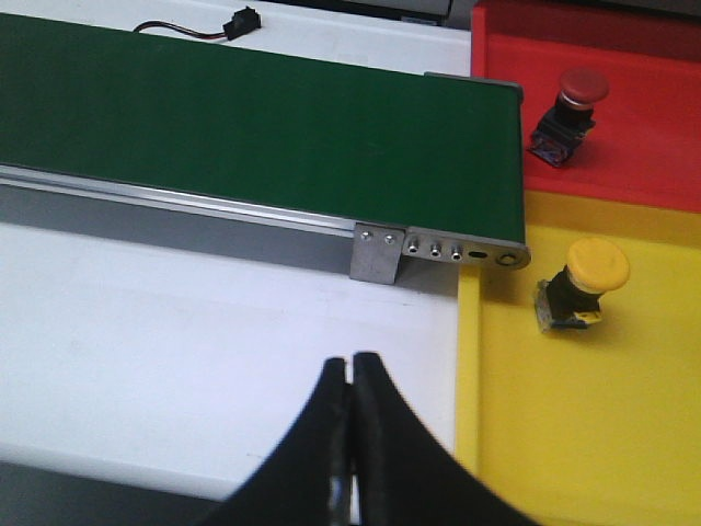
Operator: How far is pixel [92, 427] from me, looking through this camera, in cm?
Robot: 33.5
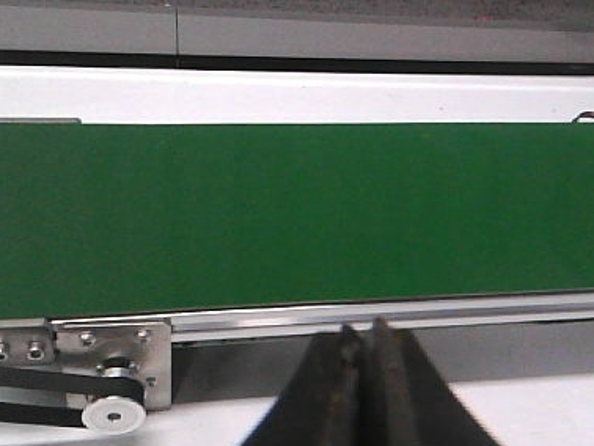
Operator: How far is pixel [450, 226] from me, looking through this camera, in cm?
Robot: 42.2
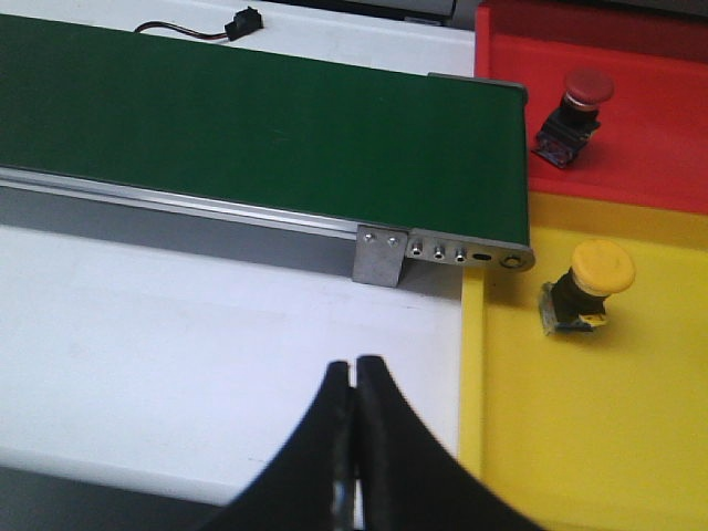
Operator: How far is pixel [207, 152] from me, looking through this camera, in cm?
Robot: 37.1
